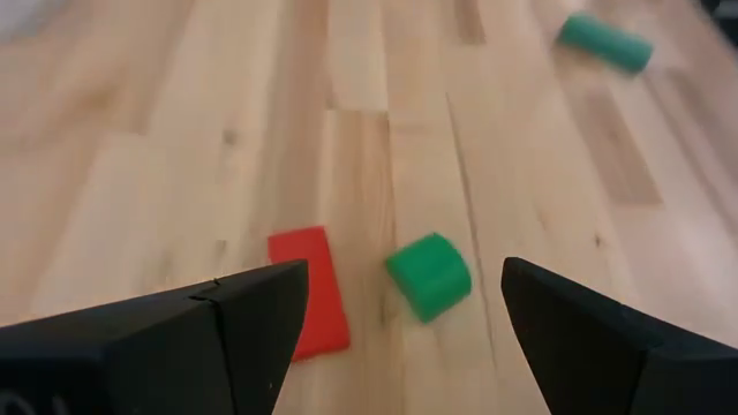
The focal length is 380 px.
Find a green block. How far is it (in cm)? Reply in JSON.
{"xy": [429, 271], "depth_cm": 18.5}
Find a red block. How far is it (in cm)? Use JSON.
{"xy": [301, 243], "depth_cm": 18.8}
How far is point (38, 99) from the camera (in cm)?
23.8
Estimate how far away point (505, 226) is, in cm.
22.1
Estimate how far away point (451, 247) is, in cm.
19.2
